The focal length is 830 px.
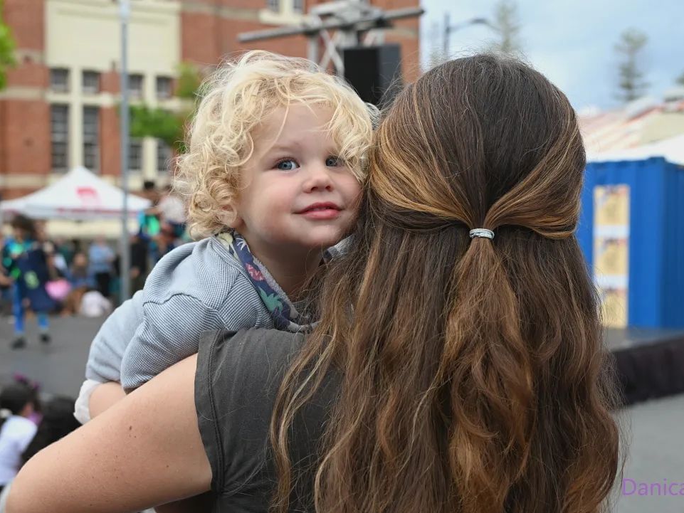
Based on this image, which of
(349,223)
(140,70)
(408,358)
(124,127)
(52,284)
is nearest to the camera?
(408,358)

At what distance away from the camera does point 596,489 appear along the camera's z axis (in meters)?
1.22

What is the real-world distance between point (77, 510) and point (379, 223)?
57 centimetres

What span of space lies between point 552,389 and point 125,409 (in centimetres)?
59

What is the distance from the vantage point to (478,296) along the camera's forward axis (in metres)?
1.11

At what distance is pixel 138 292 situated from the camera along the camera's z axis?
164cm

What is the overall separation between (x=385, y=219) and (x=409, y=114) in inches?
6.3

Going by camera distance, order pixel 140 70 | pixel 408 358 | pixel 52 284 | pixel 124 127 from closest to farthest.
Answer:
pixel 408 358 < pixel 52 284 < pixel 124 127 < pixel 140 70

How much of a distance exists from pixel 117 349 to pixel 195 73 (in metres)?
26.2

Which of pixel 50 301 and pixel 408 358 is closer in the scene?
pixel 408 358

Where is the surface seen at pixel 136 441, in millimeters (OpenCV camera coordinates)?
(-270, 243, 1093)

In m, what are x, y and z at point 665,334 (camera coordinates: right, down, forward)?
(3.33, 0.80, 8.59)

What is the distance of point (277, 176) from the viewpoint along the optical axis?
145cm

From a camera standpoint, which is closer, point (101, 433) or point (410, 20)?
point (101, 433)

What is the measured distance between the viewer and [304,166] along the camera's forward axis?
1.46 m

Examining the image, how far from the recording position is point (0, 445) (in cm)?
447

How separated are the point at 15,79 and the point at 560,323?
2909 centimetres

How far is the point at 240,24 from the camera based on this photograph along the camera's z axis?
30702 mm

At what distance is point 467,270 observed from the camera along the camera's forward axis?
1120 millimetres

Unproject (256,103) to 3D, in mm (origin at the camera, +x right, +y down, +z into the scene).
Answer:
(-151, -271, 1477)

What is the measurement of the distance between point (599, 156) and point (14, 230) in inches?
287

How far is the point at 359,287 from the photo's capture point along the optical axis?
3.86ft
